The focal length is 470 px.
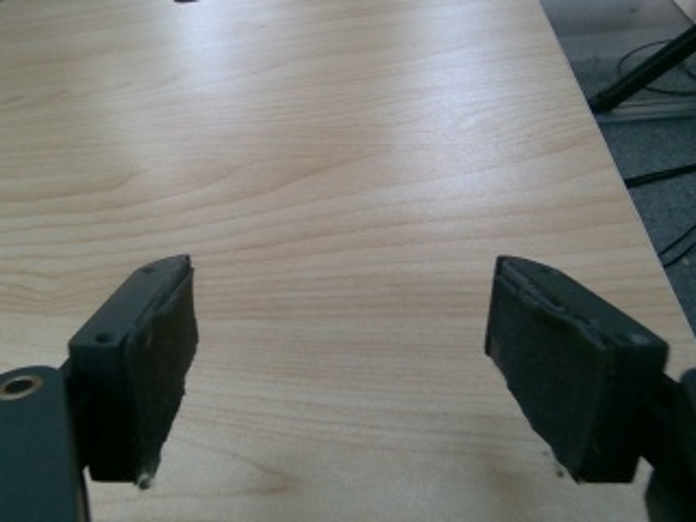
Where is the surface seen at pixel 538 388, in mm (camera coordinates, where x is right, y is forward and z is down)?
(34, 88, 23)

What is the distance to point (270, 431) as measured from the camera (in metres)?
0.128

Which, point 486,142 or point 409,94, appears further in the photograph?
point 409,94

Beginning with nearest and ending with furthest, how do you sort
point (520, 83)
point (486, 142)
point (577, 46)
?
point (486, 142)
point (520, 83)
point (577, 46)

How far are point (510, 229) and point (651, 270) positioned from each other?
4.2cm

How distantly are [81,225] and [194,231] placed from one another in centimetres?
5.8

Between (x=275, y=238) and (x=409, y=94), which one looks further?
(x=409, y=94)

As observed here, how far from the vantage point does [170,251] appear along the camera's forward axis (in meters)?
0.180

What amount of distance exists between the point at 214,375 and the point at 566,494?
0.318ft

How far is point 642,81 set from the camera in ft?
3.720

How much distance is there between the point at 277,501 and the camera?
116 mm

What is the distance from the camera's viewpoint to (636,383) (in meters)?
0.071

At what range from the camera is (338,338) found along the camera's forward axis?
0.146 metres

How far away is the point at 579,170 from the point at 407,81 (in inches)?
3.90

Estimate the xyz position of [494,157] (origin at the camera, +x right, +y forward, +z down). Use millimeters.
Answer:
(58, 194, -41)

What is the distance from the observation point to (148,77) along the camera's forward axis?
0.954 feet

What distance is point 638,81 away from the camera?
1.135m

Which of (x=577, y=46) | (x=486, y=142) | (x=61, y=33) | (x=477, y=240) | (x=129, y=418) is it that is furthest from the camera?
(x=577, y=46)

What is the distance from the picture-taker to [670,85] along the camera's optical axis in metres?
1.196

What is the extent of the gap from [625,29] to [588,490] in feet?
5.509

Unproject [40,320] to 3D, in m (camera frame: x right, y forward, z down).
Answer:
(-0.114, 0.164, 0.022)

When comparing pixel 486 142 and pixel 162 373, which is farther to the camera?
pixel 486 142

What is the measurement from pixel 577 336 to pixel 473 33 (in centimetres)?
23.4
